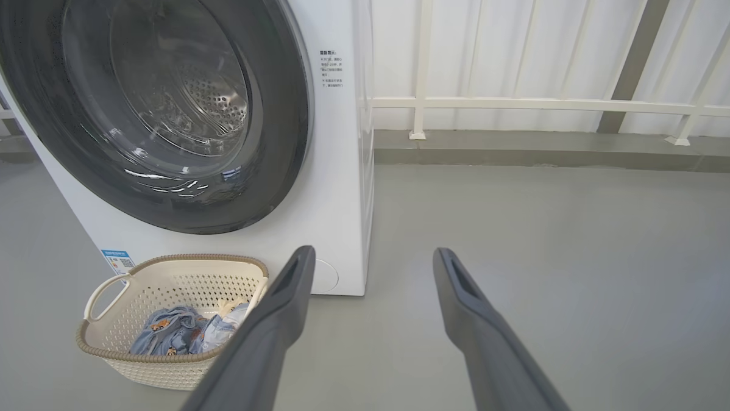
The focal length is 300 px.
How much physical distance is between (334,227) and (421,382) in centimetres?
29.8

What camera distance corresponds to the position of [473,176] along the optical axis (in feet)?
3.751

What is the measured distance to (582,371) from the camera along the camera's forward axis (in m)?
0.503

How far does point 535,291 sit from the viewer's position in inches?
25.86

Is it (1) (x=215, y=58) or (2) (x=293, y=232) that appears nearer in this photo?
(1) (x=215, y=58)

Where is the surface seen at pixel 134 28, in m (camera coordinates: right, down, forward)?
(-0.330, -0.253, 0.414)

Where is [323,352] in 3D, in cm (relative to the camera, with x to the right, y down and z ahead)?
(-7.8, 26.9, 55.3)

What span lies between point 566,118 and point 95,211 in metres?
1.584

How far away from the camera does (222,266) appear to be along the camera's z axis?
0.599 metres

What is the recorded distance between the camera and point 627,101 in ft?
3.589

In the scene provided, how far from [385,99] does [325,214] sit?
806mm

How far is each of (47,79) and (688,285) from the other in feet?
4.141

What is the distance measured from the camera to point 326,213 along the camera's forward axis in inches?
20.46

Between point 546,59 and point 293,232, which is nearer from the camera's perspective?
point 293,232

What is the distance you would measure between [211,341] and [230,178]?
0.902 ft

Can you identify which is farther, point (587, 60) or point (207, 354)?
point (587, 60)

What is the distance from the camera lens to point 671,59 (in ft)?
3.229

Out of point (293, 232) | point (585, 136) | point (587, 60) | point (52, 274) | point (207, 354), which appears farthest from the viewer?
point (585, 136)

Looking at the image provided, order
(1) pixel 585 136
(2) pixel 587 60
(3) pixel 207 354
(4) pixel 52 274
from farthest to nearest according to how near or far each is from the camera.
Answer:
(1) pixel 585 136 → (2) pixel 587 60 → (4) pixel 52 274 → (3) pixel 207 354

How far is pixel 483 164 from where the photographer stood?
123.1 cm

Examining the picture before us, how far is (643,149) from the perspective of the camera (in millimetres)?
1105

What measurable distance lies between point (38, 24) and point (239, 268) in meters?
0.471

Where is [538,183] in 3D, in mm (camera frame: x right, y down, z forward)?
(612, -77, 1069)
